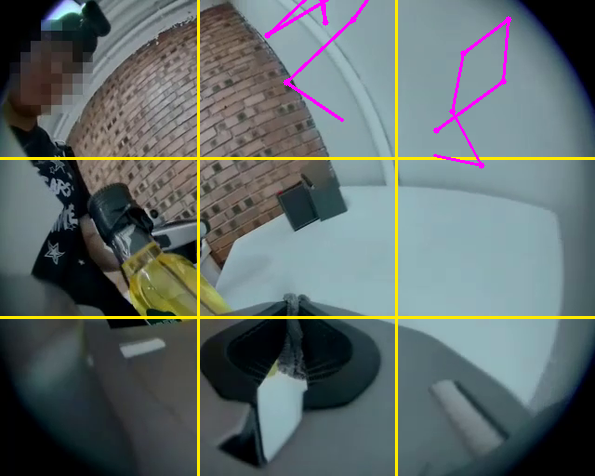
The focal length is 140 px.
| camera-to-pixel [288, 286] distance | 9 inches |
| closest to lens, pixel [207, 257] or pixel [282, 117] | pixel [282, 117] |
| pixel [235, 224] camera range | 28 inches |
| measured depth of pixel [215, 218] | 27 inches |
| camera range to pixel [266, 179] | 27 inches |
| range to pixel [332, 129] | 21 inches |
